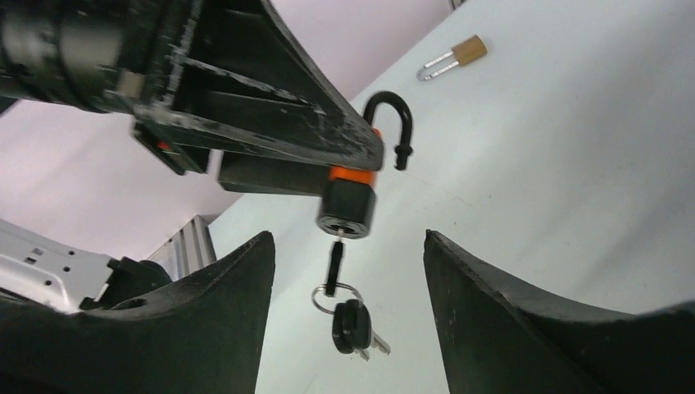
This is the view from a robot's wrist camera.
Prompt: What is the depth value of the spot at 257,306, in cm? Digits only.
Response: 11.9

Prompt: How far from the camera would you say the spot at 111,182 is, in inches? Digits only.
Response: 25.0

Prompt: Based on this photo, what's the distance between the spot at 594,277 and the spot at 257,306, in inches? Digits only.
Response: 10.9

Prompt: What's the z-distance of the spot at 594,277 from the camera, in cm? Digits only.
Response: 27.7

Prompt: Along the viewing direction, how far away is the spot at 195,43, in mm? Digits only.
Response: 126

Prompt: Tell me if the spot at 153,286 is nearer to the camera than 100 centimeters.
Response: Yes.

